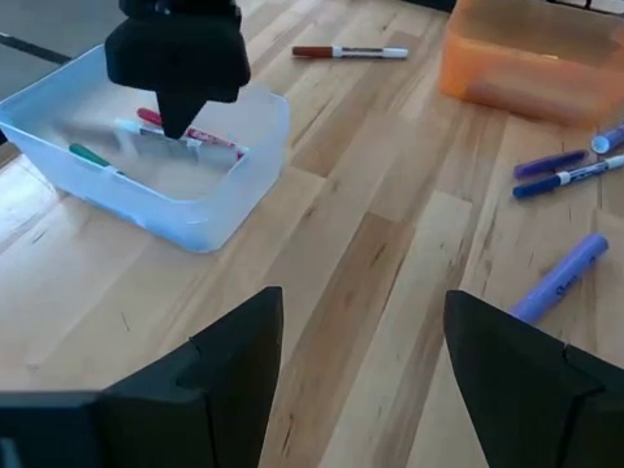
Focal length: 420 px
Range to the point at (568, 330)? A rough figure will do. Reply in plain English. 28 centimetres, roughly.
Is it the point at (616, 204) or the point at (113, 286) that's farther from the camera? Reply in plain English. It's the point at (616, 204).
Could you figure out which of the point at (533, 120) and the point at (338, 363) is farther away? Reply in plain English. The point at (533, 120).
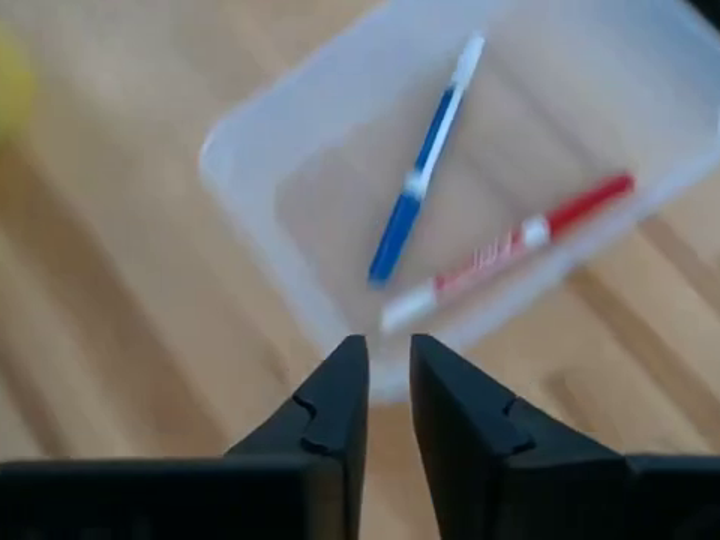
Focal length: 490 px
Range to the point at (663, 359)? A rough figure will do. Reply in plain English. 22 centimetres, roughly.
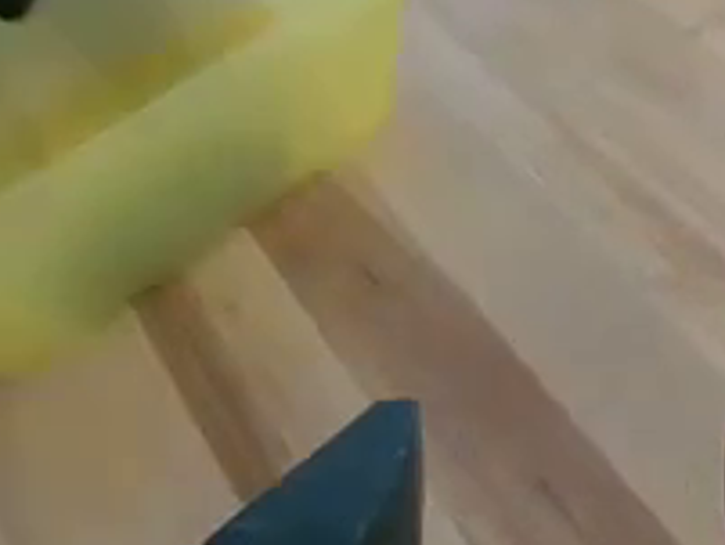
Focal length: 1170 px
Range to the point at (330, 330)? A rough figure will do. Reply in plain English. 35 centimetres, roughly.
